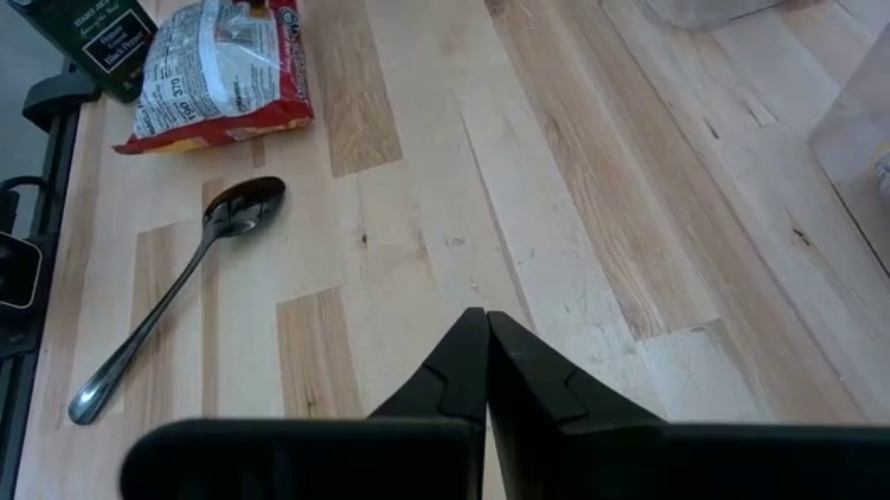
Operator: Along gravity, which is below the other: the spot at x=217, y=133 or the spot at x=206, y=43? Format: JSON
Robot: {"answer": "spot at x=217, y=133"}
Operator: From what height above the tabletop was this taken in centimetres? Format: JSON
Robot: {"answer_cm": 23}
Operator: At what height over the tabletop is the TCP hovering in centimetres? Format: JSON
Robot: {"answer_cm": 12}
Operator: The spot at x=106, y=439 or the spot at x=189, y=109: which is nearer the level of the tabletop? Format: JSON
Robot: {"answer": "spot at x=106, y=439"}
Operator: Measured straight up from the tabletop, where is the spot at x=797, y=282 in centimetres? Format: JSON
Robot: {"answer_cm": 0}
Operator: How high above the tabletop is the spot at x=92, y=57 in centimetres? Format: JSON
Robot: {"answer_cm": 4}
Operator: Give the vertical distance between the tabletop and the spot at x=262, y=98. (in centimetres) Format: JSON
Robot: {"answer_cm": 3}
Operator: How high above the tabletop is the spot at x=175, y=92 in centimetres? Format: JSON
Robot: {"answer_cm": 5}
